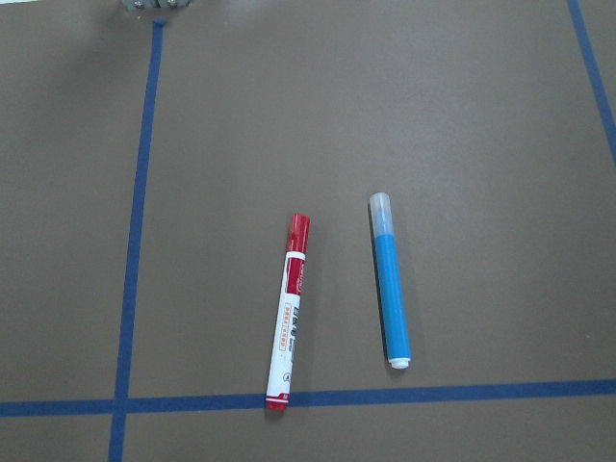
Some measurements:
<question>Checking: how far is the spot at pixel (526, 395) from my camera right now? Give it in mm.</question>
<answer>Close to 293 mm.</answer>
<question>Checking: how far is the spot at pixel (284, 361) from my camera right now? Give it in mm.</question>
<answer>Close to 299 mm.</answer>
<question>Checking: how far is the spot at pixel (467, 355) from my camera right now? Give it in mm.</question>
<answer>Close to 304 mm.</answer>
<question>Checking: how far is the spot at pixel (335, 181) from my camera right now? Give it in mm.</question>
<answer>Close to 362 mm.</answer>
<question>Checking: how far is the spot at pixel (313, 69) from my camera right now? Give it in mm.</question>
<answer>Close to 408 mm.</answer>
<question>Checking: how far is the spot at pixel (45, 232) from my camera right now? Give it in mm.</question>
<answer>Close to 360 mm.</answer>
